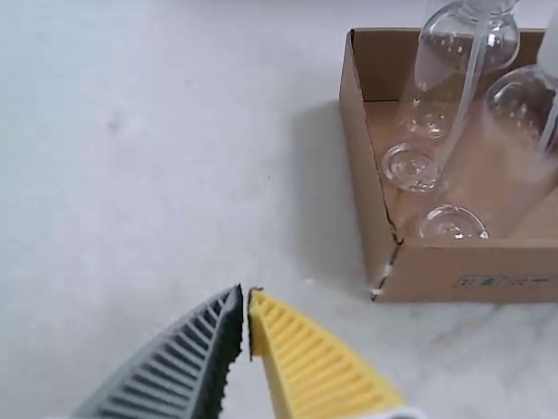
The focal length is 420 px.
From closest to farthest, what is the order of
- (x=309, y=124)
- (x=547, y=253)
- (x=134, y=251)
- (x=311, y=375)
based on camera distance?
(x=311, y=375), (x=547, y=253), (x=134, y=251), (x=309, y=124)

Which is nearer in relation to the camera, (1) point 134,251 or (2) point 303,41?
(1) point 134,251

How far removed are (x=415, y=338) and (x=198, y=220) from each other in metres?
0.124

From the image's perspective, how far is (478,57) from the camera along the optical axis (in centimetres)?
17.0

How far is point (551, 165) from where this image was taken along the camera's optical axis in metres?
0.156

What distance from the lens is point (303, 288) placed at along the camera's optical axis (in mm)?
205

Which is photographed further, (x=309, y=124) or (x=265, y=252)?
(x=309, y=124)

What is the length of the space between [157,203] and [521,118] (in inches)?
7.02

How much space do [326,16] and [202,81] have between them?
0.424 ft

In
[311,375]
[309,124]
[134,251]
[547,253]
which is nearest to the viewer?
[311,375]

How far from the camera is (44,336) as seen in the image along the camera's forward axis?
0.189 metres

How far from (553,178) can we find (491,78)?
49 mm

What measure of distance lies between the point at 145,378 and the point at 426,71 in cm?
17.0

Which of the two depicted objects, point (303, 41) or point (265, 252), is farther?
point (303, 41)

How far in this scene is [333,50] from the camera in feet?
1.063

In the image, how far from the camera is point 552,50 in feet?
0.398

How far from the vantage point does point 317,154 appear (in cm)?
25.9

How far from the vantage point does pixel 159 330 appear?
0.625 ft

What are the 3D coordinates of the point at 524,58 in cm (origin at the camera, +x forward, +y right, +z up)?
(25.7, 14.9, 9.2)

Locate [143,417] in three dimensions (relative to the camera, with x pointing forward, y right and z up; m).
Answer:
(0.077, -0.025, -0.038)

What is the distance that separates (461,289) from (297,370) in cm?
12.6

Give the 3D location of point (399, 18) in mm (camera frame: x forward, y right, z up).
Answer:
(351, 100, 159)

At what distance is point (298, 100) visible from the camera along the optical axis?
0.948ft
